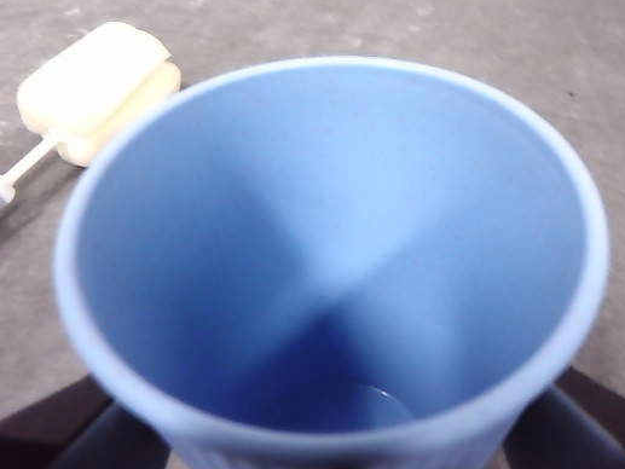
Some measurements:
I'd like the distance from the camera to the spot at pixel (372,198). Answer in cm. about 13.2cm
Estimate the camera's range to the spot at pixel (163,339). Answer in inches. about 4.4in
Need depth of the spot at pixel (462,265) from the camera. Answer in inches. about 4.9in
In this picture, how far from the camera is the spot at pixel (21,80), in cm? about 38.1cm
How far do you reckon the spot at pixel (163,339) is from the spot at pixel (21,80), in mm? about 341mm
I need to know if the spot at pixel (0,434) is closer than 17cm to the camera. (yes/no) yes
